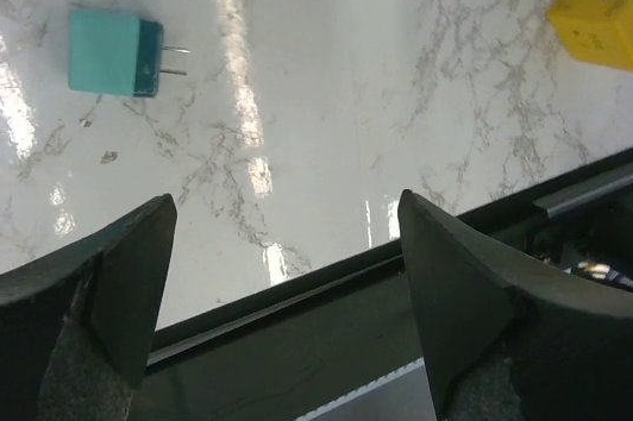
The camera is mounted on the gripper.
If the blue cube adapter were knocked straight sideways toward the closer of the photo's left and right edges, which edge would it head for, left or right?
Options: right | left
left
Which side of the blue cube adapter would you tap to send it away from the middle of the picture, right or left?
Options: left | right
right
Going to the yellow block at column 607, row 16 and then back again, does the gripper move rightward first, in the camera's view?
Options: no | yes
yes
